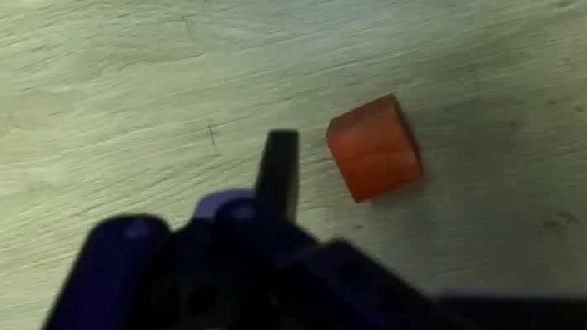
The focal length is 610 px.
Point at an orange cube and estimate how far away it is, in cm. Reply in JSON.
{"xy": [375, 152], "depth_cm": 30.3}
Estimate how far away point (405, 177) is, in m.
0.31
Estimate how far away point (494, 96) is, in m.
0.34
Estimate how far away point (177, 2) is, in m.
0.34
